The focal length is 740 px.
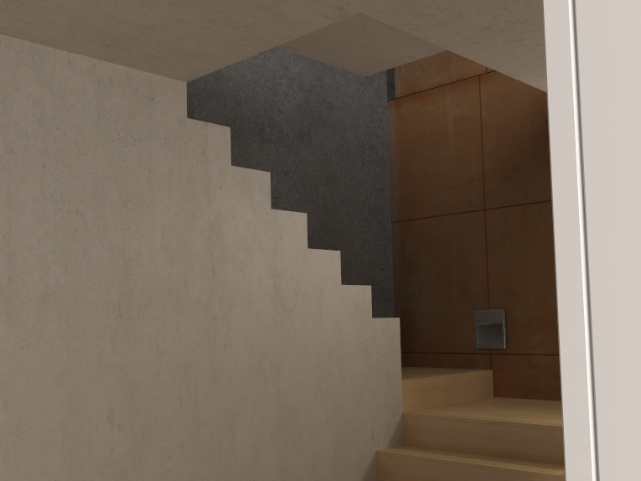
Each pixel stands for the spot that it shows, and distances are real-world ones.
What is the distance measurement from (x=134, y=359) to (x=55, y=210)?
67 centimetres

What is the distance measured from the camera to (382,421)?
4088 millimetres

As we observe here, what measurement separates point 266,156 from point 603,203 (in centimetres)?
432

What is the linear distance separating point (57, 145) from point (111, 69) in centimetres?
42

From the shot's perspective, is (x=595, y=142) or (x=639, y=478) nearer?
(x=639, y=478)

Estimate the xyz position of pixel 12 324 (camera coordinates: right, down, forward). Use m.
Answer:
(-1.10, 0.30, 2.62)

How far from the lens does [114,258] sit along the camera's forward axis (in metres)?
2.95

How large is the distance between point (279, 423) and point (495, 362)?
1.99 meters

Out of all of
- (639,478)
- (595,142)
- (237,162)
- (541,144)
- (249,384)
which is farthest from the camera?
(541,144)

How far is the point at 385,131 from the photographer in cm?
568

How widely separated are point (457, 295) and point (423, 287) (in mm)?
293

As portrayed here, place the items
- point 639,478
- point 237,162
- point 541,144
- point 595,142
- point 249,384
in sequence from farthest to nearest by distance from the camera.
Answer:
point 541,144 → point 237,162 → point 249,384 → point 595,142 → point 639,478

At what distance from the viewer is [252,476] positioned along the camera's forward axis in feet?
11.0

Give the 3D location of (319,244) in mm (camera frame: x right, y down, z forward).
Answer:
(-7, 26, 5027)

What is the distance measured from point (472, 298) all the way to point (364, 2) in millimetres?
2966

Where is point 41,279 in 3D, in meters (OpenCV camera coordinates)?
(-1.04, 0.14, 2.71)

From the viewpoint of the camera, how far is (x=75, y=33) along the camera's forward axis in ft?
8.89

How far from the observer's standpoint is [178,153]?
3236 millimetres

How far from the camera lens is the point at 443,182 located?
17.5ft

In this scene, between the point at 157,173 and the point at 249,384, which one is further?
the point at 249,384

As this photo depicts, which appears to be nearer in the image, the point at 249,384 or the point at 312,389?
the point at 249,384

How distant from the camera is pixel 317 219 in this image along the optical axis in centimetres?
503

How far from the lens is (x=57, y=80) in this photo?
284cm
